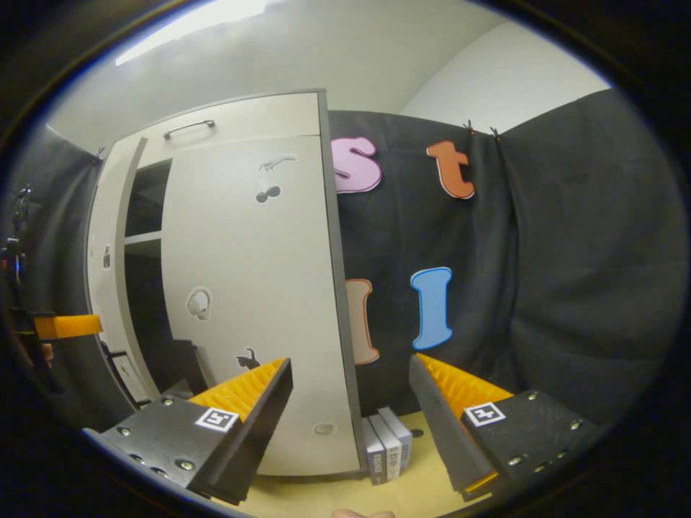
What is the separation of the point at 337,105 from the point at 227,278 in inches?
84.82

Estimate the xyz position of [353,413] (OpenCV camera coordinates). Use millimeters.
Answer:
(10, 255, 268)

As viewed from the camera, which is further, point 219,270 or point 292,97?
point 292,97

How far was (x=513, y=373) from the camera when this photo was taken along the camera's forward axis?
0.645 m

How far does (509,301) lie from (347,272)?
62.7 cm

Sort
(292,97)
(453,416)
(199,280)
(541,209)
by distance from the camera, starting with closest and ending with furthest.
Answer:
1. (453,416)
2. (199,280)
3. (292,97)
4. (541,209)

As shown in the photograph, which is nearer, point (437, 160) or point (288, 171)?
point (288, 171)

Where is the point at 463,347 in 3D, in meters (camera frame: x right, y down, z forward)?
(0.407, 0.344, 0.667)

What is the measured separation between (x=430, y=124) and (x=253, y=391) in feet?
3.313

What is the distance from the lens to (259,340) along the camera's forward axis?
264 mm

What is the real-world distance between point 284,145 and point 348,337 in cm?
31.6

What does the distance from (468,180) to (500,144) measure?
39.0 centimetres

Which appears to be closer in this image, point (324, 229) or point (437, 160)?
point (324, 229)

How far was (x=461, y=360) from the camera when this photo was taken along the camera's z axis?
2.188 ft

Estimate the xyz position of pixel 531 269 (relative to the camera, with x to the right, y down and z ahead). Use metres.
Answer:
(0.681, 0.038, 0.648)

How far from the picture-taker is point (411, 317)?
0.639 metres

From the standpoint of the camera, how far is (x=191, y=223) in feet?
0.872

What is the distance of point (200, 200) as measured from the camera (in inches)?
10.64

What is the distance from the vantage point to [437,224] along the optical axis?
67.0 centimetres

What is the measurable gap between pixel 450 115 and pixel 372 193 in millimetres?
1181

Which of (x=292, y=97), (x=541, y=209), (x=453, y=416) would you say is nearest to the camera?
(x=453, y=416)

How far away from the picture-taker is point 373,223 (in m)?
0.637

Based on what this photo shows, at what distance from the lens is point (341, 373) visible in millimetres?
274
